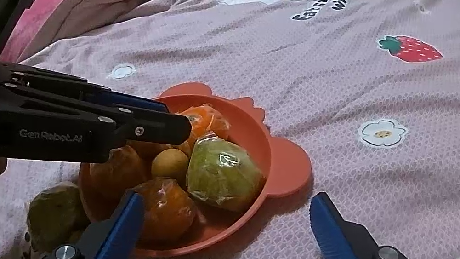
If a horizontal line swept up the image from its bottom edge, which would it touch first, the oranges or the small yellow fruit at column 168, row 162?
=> The oranges
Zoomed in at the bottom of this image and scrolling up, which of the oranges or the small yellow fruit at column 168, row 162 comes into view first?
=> The oranges
